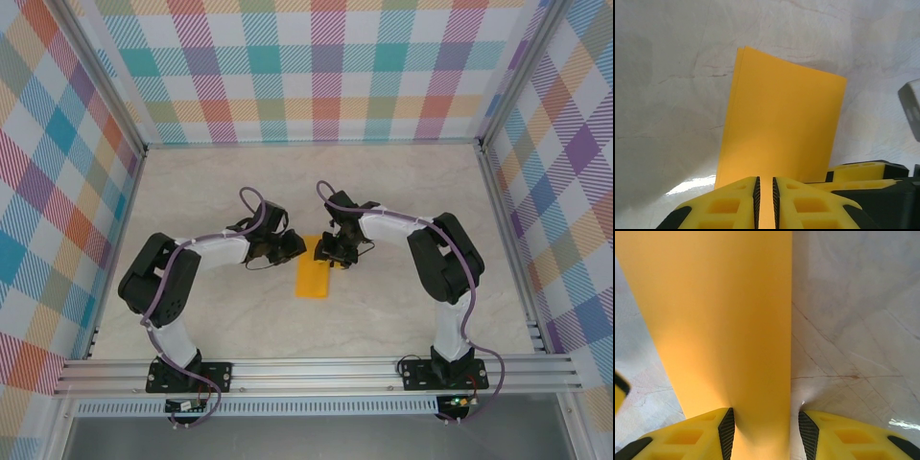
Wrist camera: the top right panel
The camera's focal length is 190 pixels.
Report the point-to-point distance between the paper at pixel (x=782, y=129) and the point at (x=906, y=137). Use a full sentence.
Measured point to point, the paper at pixel (x=782, y=129) and the point at (x=906, y=137) are 12.7 in apart.
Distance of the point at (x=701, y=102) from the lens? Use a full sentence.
From where the picture was taken, the point at (x=701, y=102) is about 3.7 in away.
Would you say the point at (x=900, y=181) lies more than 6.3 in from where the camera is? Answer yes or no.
No.
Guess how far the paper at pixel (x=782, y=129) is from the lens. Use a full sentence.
The paper at pixel (x=782, y=129) is at a depth of 5.1 in.
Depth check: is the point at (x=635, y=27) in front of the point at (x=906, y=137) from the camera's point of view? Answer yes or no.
Yes.
